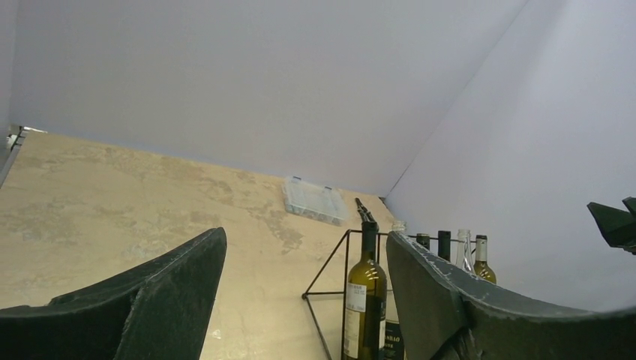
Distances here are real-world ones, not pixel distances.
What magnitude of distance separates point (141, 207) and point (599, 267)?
108.8cm

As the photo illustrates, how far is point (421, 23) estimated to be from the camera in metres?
0.95

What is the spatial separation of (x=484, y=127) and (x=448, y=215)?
32.7 centimetres

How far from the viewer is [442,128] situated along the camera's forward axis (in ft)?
4.03

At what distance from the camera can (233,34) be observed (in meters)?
0.78

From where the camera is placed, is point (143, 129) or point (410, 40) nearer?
point (143, 129)

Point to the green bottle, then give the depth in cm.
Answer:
(364, 292), 57.5 cm

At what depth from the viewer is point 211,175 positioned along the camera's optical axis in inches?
35.61

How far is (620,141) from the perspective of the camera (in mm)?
794

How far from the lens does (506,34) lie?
42.57 inches

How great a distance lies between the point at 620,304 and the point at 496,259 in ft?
0.95

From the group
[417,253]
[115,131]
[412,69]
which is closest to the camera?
[417,253]

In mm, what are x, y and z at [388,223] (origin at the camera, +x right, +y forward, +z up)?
(243, 1196, -156)

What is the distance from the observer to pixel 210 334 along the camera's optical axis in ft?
1.78

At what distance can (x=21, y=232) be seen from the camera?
1.719 feet

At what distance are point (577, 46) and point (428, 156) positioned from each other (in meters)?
0.55

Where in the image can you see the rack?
[331, 259]

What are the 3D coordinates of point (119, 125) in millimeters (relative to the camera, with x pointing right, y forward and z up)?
(-502, 796, 138)

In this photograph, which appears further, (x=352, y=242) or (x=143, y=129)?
(x=352, y=242)
